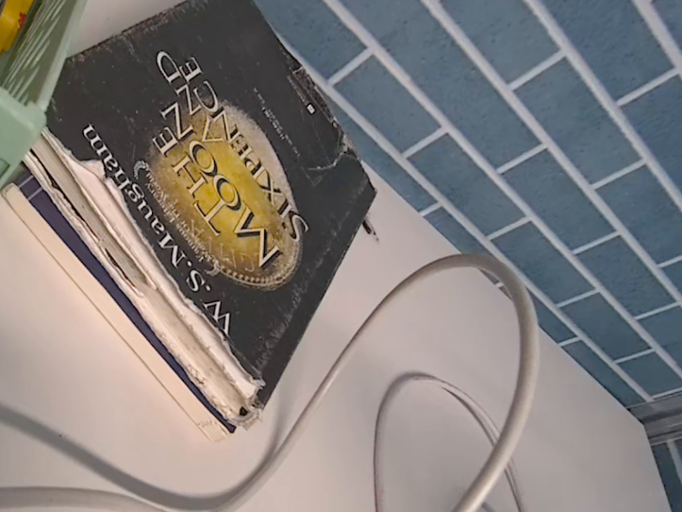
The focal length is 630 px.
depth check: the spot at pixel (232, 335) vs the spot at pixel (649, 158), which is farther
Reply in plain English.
The spot at pixel (649, 158), it's more distant.
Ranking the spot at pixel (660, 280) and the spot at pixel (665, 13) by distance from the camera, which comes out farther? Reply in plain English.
The spot at pixel (660, 280), I'd say.
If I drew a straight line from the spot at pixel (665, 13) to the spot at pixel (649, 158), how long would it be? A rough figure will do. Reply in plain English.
It comes to 11 cm.
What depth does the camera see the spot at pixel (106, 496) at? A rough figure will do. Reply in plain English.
20 cm from the camera.
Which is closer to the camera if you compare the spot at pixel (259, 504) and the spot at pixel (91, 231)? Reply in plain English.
The spot at pixel (91, 231) is nearer the lens.
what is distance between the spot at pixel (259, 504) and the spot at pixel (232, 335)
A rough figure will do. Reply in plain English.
It comes to 7 cm.
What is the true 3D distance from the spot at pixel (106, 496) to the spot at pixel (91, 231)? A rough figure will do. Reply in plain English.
Roughly 9 cm.
